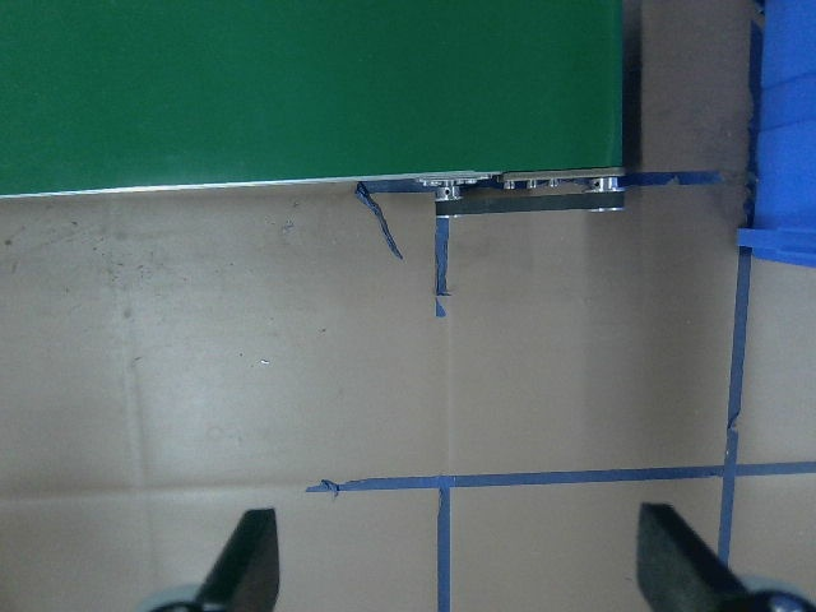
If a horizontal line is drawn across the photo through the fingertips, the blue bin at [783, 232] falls above it.
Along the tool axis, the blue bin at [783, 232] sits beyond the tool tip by 10.1 inches.
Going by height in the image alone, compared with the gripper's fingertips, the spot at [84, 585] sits lower.
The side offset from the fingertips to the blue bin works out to 9.6 inches right.
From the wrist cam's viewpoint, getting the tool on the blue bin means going up.
